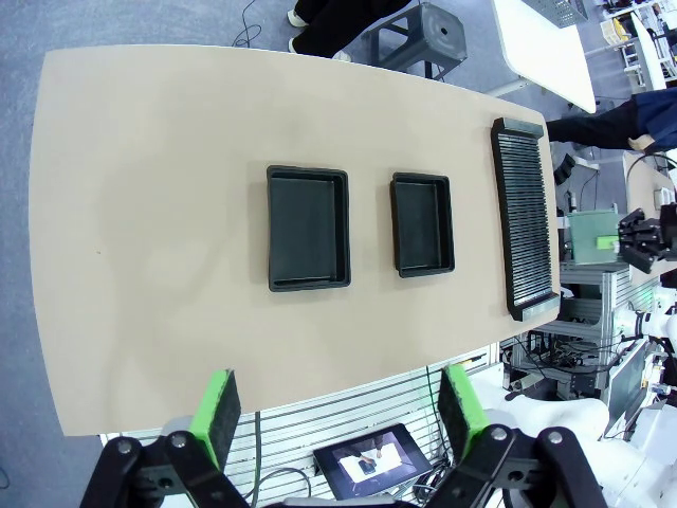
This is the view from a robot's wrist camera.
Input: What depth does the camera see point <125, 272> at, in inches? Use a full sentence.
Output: From where the picture was taken, point <125, 272> is about 19.1 in away.
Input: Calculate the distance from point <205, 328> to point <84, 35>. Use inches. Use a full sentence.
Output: Point <205, 328> and point <84, 35> sit about 53.9 in from each other.
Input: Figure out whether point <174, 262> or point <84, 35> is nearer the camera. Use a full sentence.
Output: In the comparison between point <84, 35> and point <174, 262>, the closer to the camera is point <174, 262>.
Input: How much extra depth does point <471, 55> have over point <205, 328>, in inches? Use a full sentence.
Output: The depth of point <471, 55> exceeds that of point <205, 328> by 58.2 in.
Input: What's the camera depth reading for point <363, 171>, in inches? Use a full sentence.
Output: The camera sees point <363, 171> at a depth of 26.2 in.
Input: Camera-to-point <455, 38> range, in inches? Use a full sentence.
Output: The distance from the camera to point <455, 38> is 56.2 in.
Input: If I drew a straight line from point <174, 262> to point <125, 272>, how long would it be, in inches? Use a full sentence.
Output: The Euclidean distance from point <174, 262> to point <125, 272> measures 2.9 in.
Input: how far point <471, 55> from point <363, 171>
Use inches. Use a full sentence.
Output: The straight-line distance between point <471, 55> and point <363, 171> is 75.1 in.
